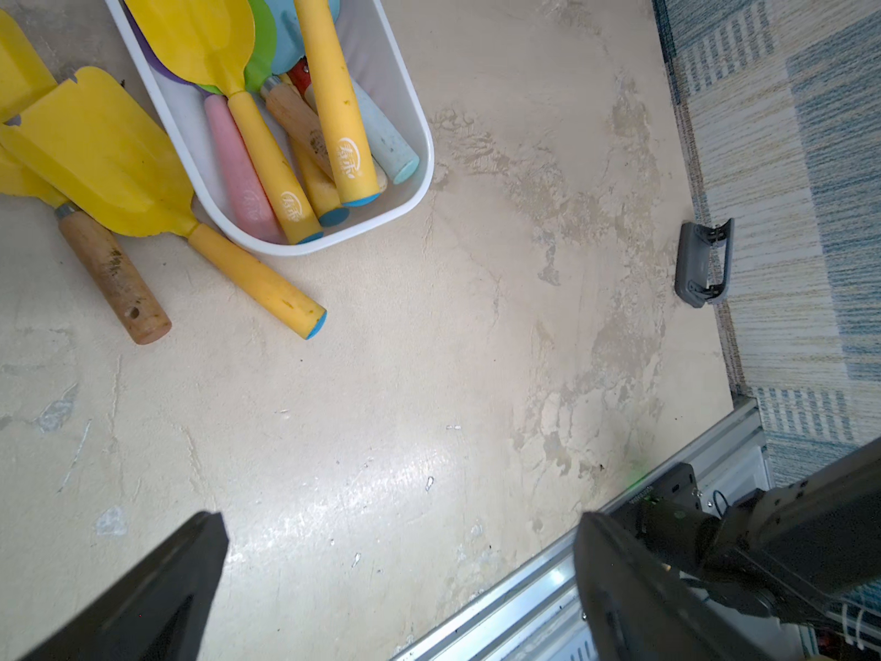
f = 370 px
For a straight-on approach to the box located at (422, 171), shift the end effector 1 inch to the right and 2 inches up.
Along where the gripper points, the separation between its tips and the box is 8 inches.
